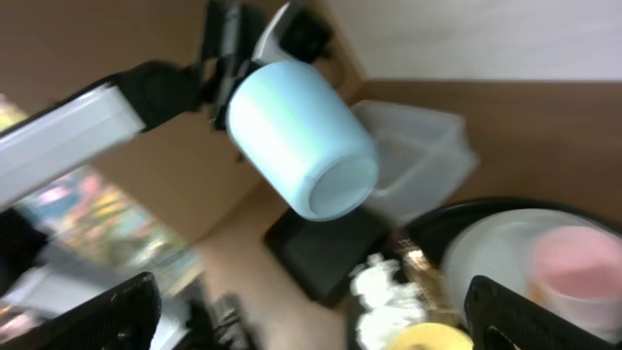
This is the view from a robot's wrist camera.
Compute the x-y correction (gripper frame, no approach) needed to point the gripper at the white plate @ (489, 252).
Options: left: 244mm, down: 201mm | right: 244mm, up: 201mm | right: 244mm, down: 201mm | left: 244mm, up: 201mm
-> right: 244mm, down: 201mm
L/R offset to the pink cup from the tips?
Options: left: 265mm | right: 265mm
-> right: 265mm
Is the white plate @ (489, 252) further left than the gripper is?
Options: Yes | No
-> No
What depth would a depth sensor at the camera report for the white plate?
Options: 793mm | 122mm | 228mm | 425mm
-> 425mm
